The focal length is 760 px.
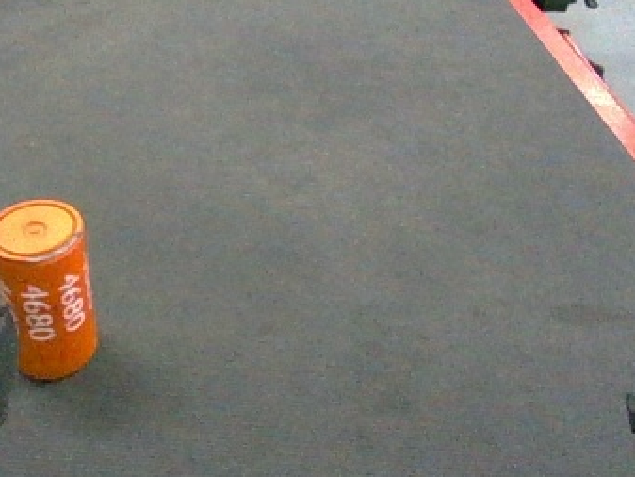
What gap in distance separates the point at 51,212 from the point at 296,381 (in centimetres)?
14.9

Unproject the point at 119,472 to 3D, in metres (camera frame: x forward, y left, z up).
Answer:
(0.341, 0.089, -0.104)

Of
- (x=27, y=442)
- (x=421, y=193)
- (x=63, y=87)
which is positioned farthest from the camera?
(x=63, y=87)

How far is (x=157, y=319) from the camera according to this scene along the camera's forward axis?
420 millimetres

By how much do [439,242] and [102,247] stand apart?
217 millimetres

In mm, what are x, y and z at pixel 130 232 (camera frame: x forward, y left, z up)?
(484, 121, 3)

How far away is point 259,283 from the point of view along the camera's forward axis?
0.453 meters

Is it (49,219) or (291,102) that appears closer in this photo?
(49,219)

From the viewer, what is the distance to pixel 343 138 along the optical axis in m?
0.615

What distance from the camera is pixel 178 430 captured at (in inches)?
14.25

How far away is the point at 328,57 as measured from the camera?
2.491 ft

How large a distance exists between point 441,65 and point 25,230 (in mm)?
523

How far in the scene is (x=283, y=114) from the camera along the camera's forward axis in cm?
64.4

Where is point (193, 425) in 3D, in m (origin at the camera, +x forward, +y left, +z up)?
(0.365, 0.060, -0.089)

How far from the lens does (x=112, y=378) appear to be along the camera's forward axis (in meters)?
0.383

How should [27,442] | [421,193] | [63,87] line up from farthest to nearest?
[63,87], [421,193], [27,442]

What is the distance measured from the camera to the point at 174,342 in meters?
0.407

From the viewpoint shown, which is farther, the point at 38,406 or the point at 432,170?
the point at 432,170

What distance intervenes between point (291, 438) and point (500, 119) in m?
0.398

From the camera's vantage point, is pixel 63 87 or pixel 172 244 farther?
pixel 63 87

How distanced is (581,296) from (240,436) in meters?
0.228

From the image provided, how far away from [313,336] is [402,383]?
0.054m

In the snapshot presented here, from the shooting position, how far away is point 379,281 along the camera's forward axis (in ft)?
1.528
